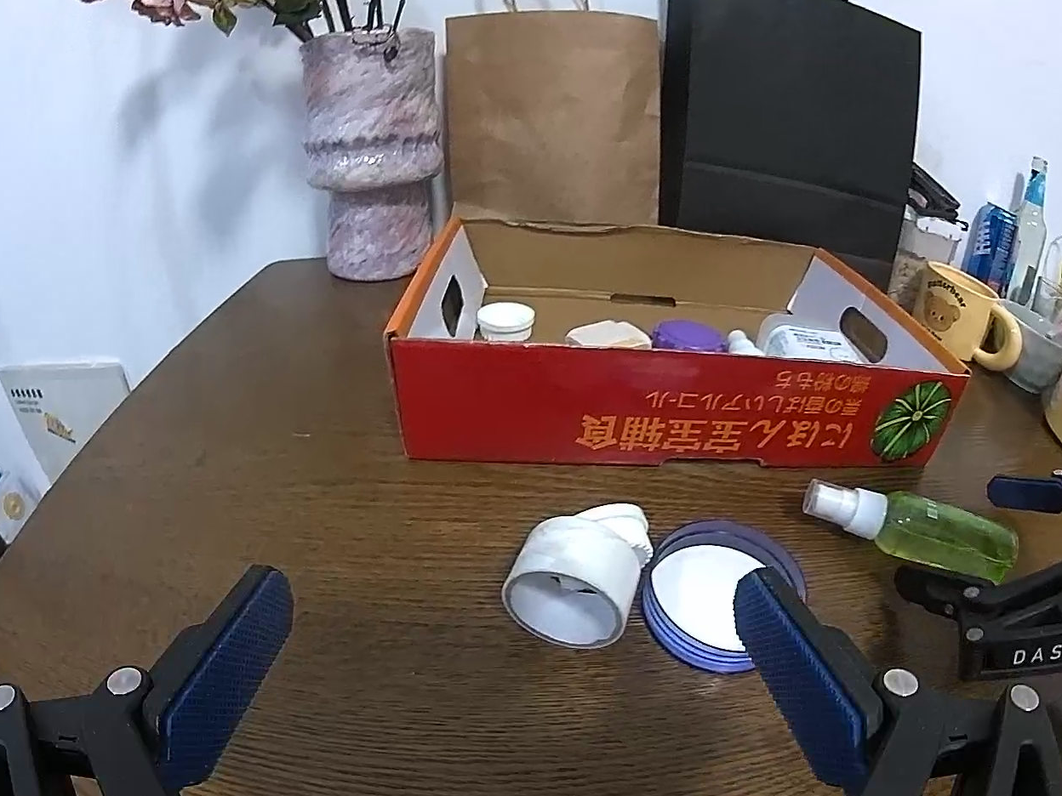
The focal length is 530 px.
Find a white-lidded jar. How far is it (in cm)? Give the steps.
Position in the image: (498, 320)
Endpoints: (477, 322), (533, 322)
Apparent size = 533 - 477 = 56 px
Physical size ≈ 3.9 cm
Distance from the camera = focal length × physical size / apparent size = 530 × 3.9 / 56 = 36.9 cm
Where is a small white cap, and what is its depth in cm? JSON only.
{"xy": [862, 512], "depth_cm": 20.3}
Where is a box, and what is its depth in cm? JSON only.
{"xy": [545, 400], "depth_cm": 23.7}
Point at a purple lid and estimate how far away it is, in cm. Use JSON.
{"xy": [682, 335], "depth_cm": 34.8}
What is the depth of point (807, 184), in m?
0.398
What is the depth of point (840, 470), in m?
0.257
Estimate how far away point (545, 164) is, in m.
0.447
